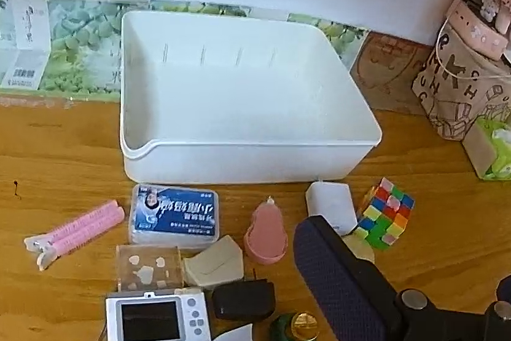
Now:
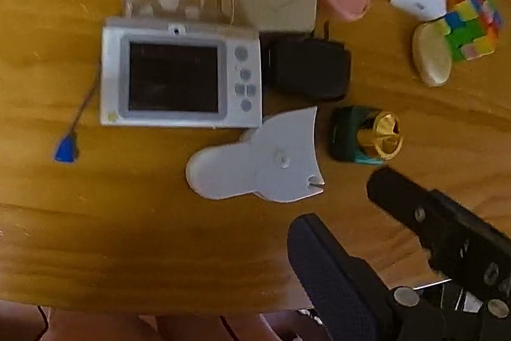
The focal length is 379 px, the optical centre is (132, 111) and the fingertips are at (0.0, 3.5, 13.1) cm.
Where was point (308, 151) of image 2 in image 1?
out of view
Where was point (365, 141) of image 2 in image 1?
[290, 334]
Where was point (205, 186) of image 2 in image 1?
out of view
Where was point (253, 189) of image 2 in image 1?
out of view
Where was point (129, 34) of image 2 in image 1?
[121, 300]
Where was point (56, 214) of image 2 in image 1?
out of view
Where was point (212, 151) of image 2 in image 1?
out of view
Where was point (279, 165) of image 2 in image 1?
out of view
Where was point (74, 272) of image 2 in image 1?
out of view
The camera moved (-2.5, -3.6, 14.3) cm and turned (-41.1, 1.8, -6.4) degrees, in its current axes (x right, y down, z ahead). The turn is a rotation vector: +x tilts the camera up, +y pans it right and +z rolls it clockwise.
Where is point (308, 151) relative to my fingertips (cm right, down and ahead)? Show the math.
Match in image 1: out of view, so can't triangulate
Depth: about 21.4 cm
Right of the camera: about 10.8 cm
Down from the camera: about 2.5 cm
Offset = (right, down, depth) - fingertips = (10.8, 2.5, 21.4) - (0.0, 3.5, 13.1) = (10.8, -1.0, 8.3) cm
Would the fingertips close on that exact spot? no
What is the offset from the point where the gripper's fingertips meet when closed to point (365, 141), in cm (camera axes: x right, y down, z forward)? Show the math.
Match in image 1: (290, 334)
Lens distortion: too large to triangulate
Depth: about 20.9 cm
Right of the camera: about 14.9 cm
Down from the camera: about 1.9 cm
Offset = (right, down, depth) - fingertips = (14.9, 1.9, 20.9) - (0.0, 3.5, 13.1) = (14.9, -1.6, 7.8) cm
Would the fingertips close on that exact spot? no
